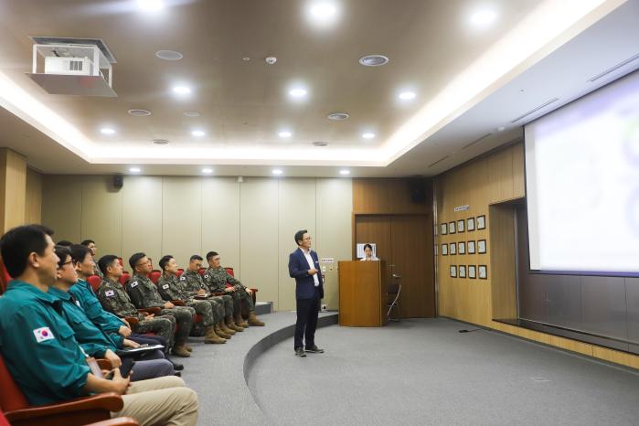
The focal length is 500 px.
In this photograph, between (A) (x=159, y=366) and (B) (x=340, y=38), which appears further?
(B) (x=340, y=38)

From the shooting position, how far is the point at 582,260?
206 inches

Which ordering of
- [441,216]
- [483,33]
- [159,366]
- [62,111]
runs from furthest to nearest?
1. [441,216]
2. [62,111]
3. [483,33]
4. [159,366]

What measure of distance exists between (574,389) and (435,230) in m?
6.23

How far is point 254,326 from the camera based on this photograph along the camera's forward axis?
764cm

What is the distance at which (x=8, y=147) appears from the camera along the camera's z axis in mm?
7539

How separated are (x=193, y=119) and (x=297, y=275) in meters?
2.98

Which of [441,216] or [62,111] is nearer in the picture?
[62,111]

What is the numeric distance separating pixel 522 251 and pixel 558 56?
4.45 meters

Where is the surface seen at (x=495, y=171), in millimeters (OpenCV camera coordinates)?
(2813, -667, 7996)

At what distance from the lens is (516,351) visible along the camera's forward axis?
6297 mm

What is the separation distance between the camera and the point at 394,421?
141 inches

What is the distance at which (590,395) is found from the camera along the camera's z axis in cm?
423

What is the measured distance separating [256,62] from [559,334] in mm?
4964

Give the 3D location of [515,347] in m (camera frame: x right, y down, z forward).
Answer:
(2.57, 1.77, 6.56)

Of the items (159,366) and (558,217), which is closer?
(159,366)

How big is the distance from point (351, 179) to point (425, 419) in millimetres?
7346

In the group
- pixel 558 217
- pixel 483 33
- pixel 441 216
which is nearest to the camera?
pixel 483 33

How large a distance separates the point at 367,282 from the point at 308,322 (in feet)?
8.30

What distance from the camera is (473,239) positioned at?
28.8ft

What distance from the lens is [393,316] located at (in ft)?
33.5

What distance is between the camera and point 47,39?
15.0 ft

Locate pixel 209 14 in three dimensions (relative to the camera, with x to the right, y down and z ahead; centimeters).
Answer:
(-93, -168, 421)
